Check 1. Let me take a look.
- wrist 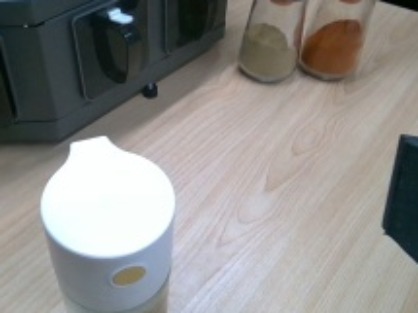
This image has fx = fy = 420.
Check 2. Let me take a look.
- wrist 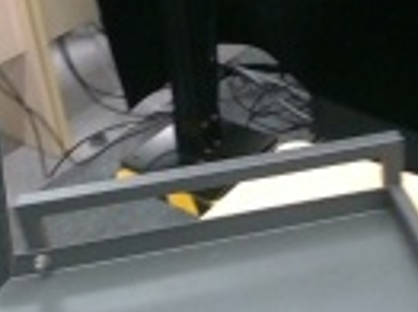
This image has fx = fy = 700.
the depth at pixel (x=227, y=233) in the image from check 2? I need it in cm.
Approximately 45.4 centimetres.
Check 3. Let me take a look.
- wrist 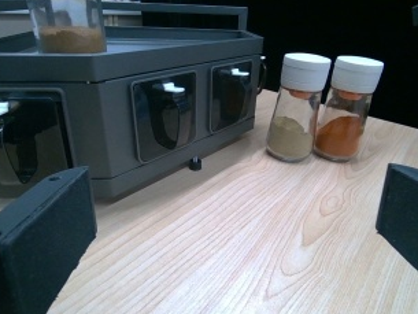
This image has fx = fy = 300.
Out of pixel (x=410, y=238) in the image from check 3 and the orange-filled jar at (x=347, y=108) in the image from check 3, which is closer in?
Pixel (x=410, y=238) in the image from check 3.
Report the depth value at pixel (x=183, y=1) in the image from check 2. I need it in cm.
Approximately 152.9 centimetres.
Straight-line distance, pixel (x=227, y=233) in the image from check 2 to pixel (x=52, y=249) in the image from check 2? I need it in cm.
Approximately 11.0 centimetres.
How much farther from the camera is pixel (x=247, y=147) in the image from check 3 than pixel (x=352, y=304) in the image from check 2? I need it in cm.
9.6 centimetres.
